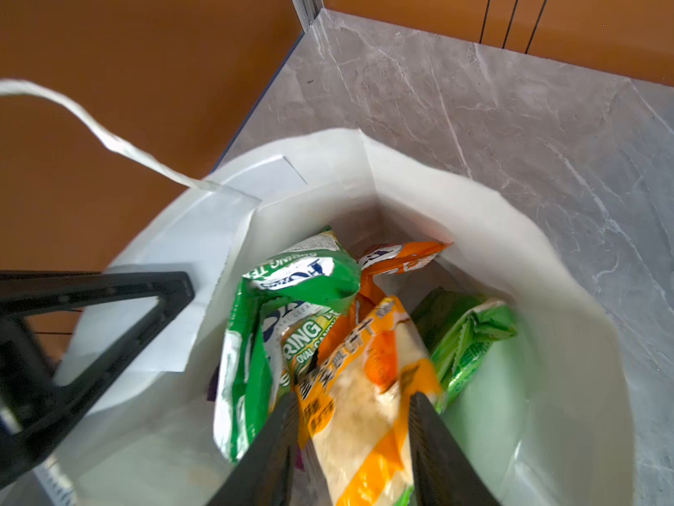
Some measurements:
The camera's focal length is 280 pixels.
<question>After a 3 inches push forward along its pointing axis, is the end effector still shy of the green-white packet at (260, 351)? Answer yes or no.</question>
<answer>No</answer>
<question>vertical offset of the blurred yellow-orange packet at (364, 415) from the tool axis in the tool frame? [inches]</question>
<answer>1.3 inches down</answer>
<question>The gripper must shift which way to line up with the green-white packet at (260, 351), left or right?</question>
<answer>Left</answer>
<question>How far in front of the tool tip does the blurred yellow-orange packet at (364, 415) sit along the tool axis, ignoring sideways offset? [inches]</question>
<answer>About 0.8 inches</answer>
